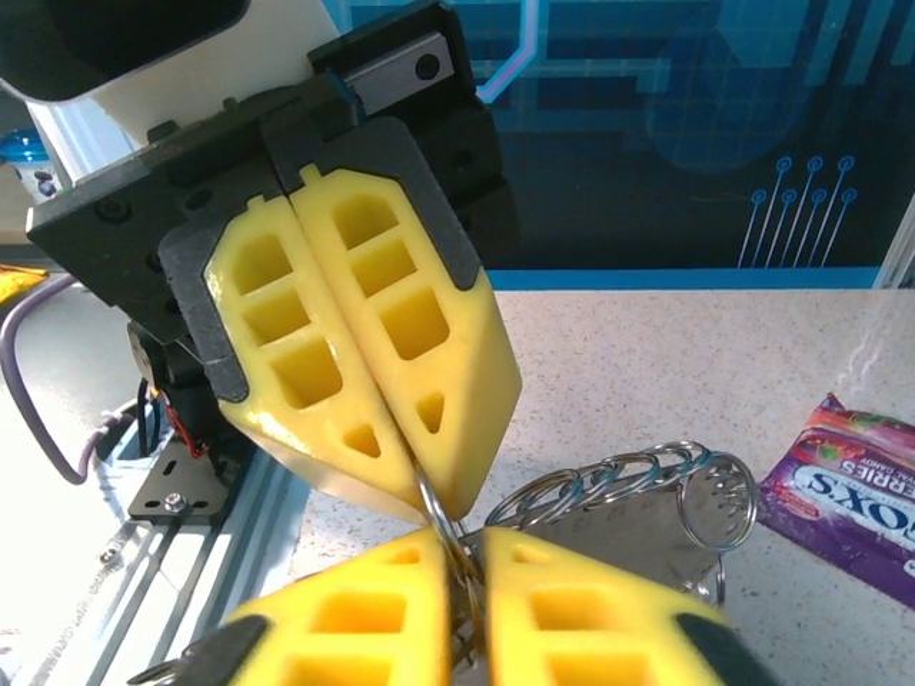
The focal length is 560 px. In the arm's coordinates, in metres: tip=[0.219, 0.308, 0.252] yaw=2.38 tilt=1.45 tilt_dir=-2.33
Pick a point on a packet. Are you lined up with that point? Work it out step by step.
Packet: pixel (847, 493)
Spot straight below the gripper: (467, 556)
Gap right in the picture: about 0.262 m
Gap up in the picture: about 0.204 m
Picture right, in the arm's axes = (cos(yaw), sin(yaw)) = (cos(2.38), sin(2.38)) = (-0.724, 0.690)
Picture up, in the arm's axes = (-sin(yaw), cos(yaw)) = (-0.690, -0.724)
Move = gap right * picture right + gap up * picture up = 0.262 * (-0.724, 0.690) + 0.204 * (-0.690, -0.724) = (-0.330, 0.033) m
Target = tip + move = (0.219, 0.308) + (-0.330, 0.033) = (-0.111, 0.341) m
Length of the move = sqrt((-0.330)^2 + 0.033^2) = 0.332 m
Lined up (within 0.02 m)? 0.332 >= 0.02, so no
